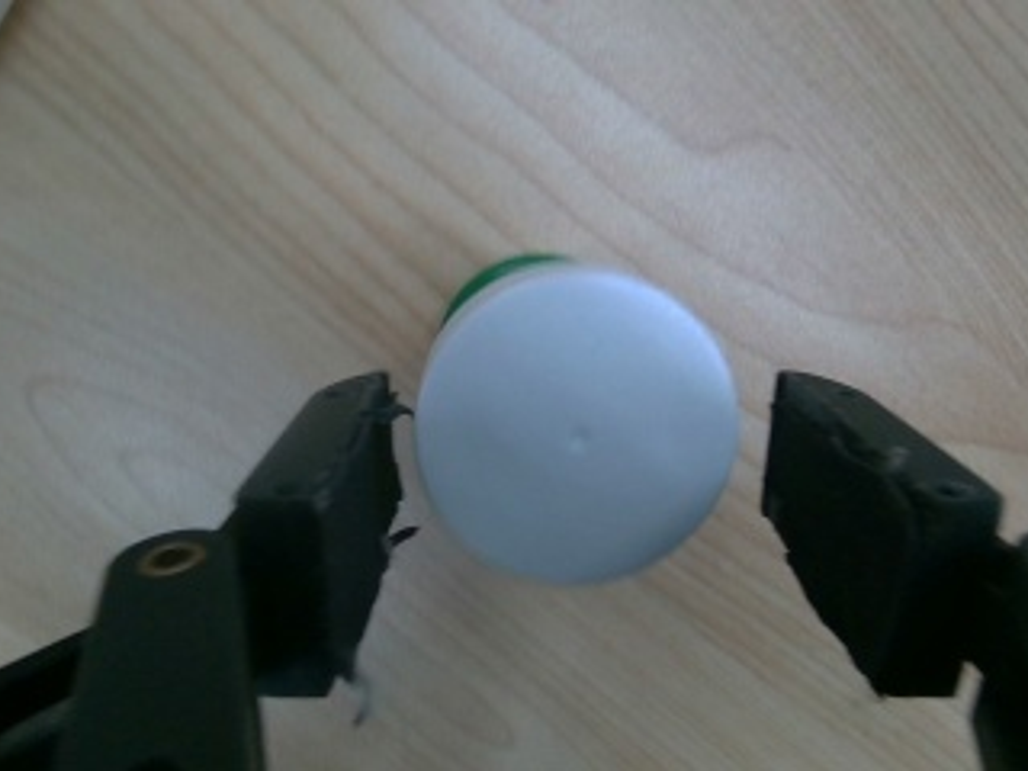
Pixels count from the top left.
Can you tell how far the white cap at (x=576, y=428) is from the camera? approximately 8.4 cm
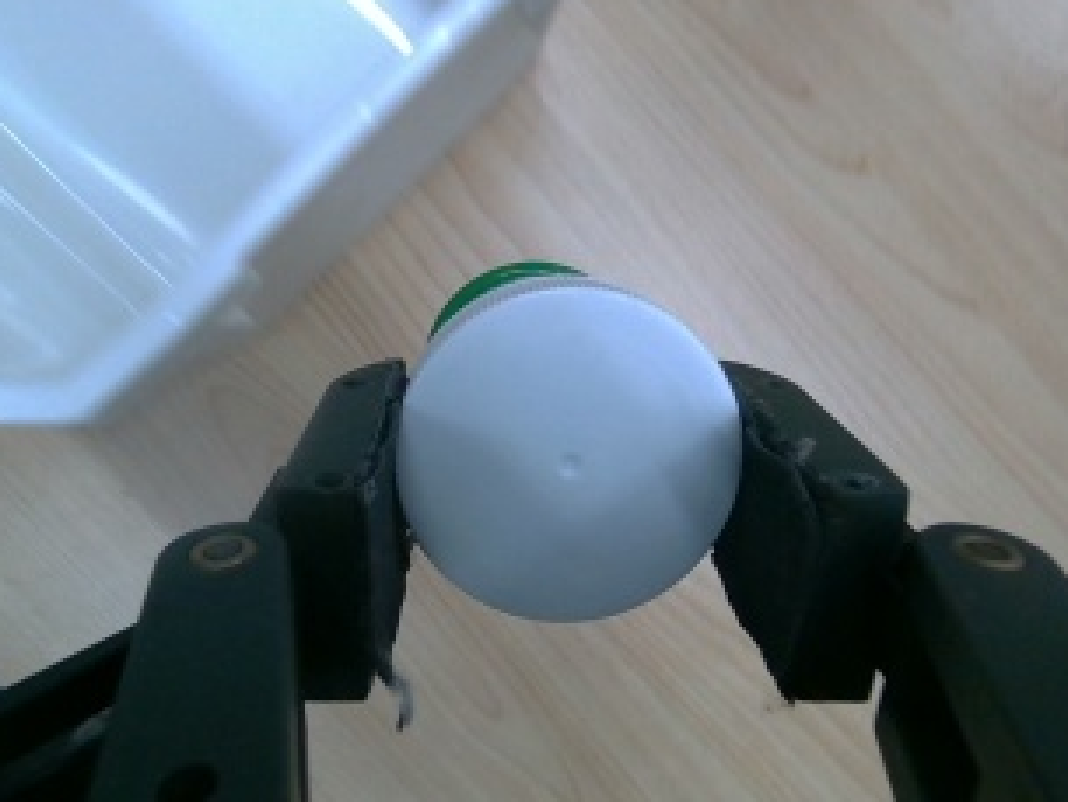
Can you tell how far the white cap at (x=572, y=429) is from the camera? approximately 8.6 cm
